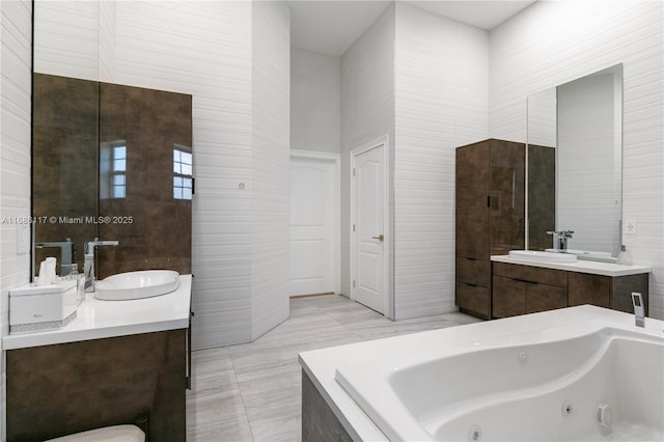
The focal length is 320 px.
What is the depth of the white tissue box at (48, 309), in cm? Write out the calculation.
Edges: (8, 310), (79, 302)
Physical size ≈ 25.7 cm
Size in the image = √((79 − 8)² + (310 − 302)²) = 71 px
Depth = focal length × physical size ÷ size in the image = 320 × 25.7 ÷ 71 = 115.8 cm
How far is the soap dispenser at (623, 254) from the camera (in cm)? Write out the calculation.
Edges: (624, 244), (624, 264)
Physical size ≈ 16.7 cm
Size in the image = 264 − 244 = 20 px
Depth = focal length × physical size ÷ size in the image = 320 × 16.7 ÷ 20 = 267.2 cm
